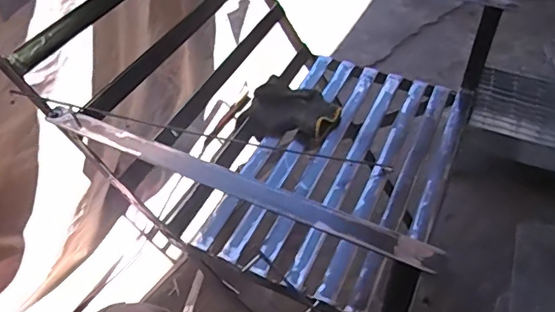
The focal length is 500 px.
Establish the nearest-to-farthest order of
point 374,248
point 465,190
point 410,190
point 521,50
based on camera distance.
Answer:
point 374,248, point 410,190, point 465,190, point 521,50

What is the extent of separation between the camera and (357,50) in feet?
5.024

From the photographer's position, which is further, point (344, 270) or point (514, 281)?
point (514, 281)

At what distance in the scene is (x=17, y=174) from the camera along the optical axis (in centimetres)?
85.7

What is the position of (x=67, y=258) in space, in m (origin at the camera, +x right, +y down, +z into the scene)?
(-0.399, 0.196, 0.945)

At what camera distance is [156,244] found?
106.1 centimetres

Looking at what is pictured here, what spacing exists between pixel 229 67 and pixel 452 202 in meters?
0.717

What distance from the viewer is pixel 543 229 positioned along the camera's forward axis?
110.8cm

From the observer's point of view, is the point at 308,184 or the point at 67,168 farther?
the point at 67,168

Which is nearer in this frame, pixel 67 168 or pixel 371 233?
pixel 371 233

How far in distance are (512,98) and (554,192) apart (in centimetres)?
23.8

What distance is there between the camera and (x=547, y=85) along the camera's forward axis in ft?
3.841

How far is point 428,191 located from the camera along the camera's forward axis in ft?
2.058

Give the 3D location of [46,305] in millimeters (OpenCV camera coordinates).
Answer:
(-437, 283, 939)

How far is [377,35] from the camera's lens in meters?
1.504

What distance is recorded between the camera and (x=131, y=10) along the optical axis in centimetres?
92.2

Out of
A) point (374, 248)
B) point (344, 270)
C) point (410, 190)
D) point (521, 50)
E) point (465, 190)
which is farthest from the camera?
point (521, 50)

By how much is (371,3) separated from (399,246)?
1490mm

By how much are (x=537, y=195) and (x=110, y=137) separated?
1.058 metres

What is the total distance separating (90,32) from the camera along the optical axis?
0.833 m

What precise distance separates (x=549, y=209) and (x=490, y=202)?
0.123m

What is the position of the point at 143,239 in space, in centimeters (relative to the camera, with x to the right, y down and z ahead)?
(-28.3, 17.6, 105.0)

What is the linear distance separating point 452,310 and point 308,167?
518 mm
